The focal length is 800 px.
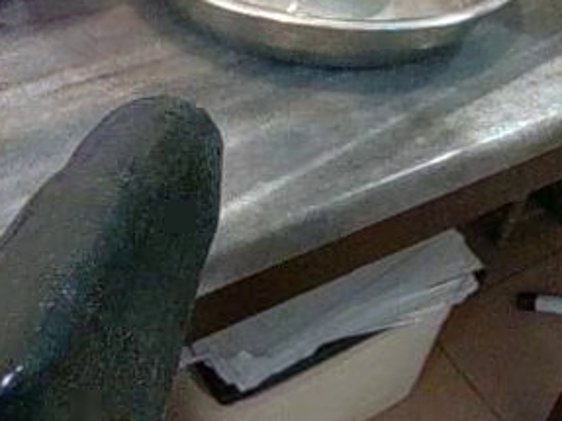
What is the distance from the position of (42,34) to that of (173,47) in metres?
0.042

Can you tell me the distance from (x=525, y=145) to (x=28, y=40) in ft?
0.552

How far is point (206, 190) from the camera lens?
0.100 metres

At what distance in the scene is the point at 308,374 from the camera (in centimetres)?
82.9

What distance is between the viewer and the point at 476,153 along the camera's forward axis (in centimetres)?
25.6

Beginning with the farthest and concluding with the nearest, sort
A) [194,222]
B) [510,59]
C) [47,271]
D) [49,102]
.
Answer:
[510,59], [49,102], [194,222], [47,271]

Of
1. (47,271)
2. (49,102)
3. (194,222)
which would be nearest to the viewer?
(47,271)

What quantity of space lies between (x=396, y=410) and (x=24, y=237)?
3.195ft

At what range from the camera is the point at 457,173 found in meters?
0.254

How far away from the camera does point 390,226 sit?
0.834 ft

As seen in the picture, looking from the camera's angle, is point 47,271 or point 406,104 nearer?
point 47,271

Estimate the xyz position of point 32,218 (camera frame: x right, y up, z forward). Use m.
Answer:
(-0.022, 0.000, 0.076)

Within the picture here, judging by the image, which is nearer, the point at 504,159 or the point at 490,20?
the point at 504,159

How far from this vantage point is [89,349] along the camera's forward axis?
0.225ft

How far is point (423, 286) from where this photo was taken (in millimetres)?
824

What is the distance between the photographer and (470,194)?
27.0cm

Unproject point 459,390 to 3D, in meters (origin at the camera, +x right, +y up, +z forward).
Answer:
(0.228, -0.228, 1.022)

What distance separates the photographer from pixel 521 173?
0.920 feet

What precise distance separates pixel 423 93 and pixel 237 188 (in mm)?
82

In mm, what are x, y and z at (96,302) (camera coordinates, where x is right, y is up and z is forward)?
(-14, -7, 69)

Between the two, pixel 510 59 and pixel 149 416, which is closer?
pixel 149 416
